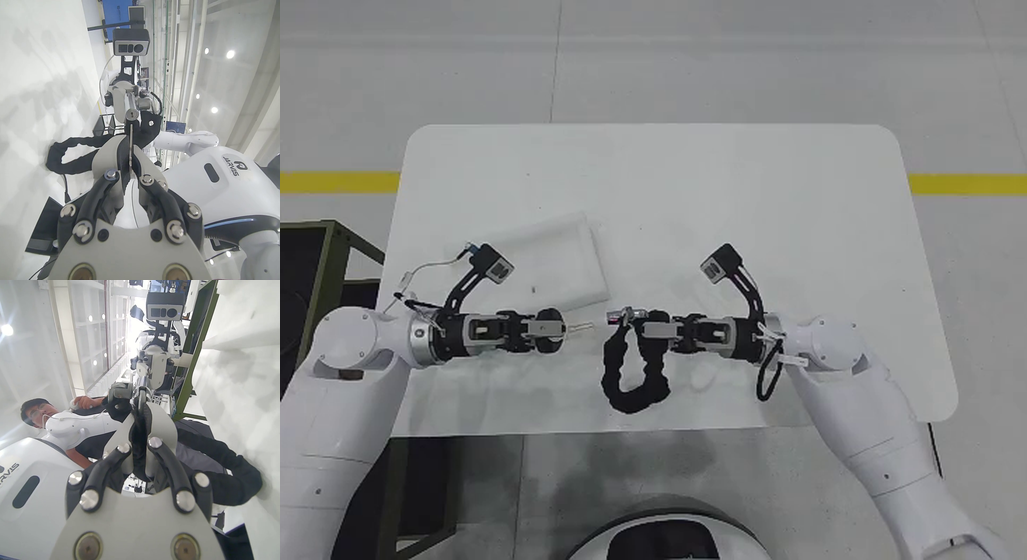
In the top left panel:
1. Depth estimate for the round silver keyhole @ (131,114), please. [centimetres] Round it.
about 17 cm
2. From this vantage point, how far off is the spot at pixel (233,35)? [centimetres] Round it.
about 368 cm
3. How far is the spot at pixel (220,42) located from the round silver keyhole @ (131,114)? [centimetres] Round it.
about 545 cm
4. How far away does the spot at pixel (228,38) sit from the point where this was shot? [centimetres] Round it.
about 380 cm
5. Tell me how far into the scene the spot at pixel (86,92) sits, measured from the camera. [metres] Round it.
about 0.47 m
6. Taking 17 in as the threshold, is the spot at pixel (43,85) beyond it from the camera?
nope
